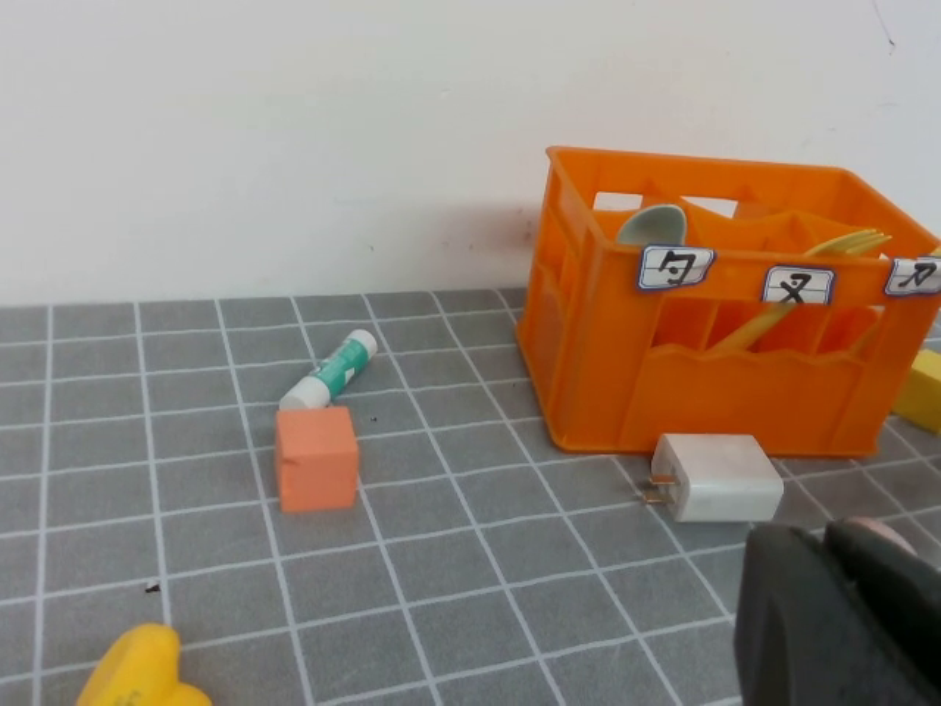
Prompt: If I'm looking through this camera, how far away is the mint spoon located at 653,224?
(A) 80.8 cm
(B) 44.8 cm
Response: (B)

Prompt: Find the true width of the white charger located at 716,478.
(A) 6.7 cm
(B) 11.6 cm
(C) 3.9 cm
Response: (A)

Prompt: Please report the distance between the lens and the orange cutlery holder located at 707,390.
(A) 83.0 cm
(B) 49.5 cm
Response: (B)

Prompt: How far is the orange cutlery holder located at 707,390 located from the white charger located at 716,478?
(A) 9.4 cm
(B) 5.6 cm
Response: (B)

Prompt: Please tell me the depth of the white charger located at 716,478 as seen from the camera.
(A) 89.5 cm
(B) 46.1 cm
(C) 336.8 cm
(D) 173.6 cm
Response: (B)

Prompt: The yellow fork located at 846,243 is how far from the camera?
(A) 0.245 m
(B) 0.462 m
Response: (B)

